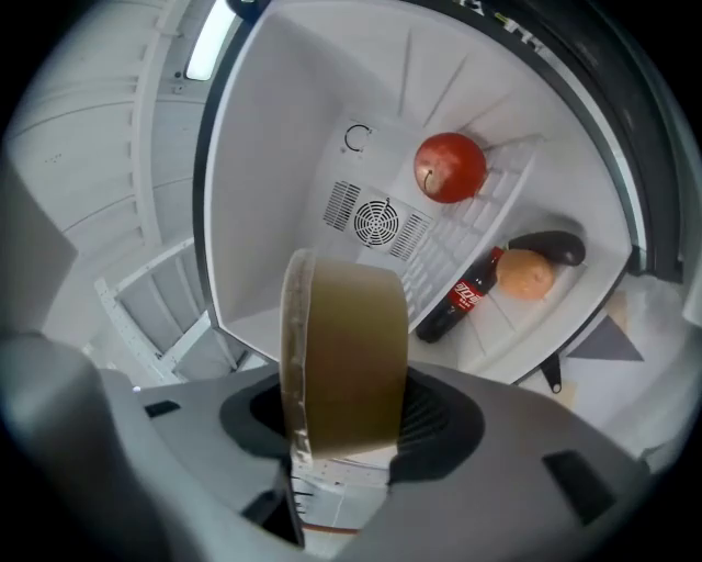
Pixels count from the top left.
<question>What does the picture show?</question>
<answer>A gripper holds a yellowish-tan object with a pale side in front of an open mini fridge containing a round red item, a cola bottle, a dark purple eggplant-like item and a round orange-tan item.</answer>
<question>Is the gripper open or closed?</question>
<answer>It is partly open, with its fingers closed around a yellowish-tan object.</answer>
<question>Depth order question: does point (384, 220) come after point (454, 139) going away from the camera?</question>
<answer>yep</answer>
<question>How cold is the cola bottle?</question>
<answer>The photo can't show how cold the bottle is.</answer>
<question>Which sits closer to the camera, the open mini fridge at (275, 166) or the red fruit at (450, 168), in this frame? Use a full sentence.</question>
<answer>Of the open mini fridge at (275, 166) and the red fruit at (450, 168), the one in front from the camera's view is the red fruit.</answer>
